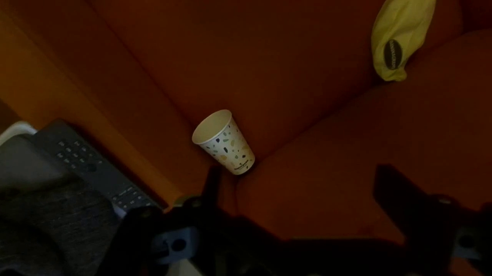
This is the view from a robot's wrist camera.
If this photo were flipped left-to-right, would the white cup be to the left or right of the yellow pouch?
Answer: right
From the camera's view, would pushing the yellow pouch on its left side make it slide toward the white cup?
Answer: no
